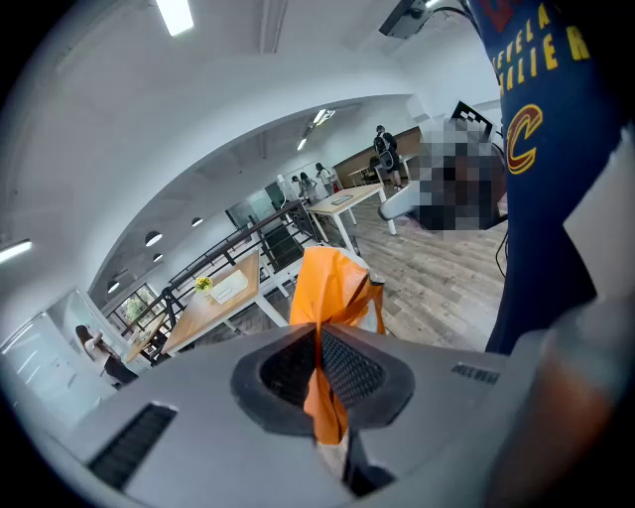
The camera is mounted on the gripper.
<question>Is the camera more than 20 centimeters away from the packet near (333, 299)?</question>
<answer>No.</answer>
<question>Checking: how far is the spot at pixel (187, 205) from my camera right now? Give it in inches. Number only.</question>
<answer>207.7</answer>
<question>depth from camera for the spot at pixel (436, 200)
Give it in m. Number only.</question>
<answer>0.146</answer>
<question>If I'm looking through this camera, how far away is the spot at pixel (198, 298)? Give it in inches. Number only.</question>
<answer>50.7</answer>
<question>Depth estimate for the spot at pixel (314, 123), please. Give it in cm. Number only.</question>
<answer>376.8</answer>
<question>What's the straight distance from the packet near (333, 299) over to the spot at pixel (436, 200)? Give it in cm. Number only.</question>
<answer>16.3</answer>
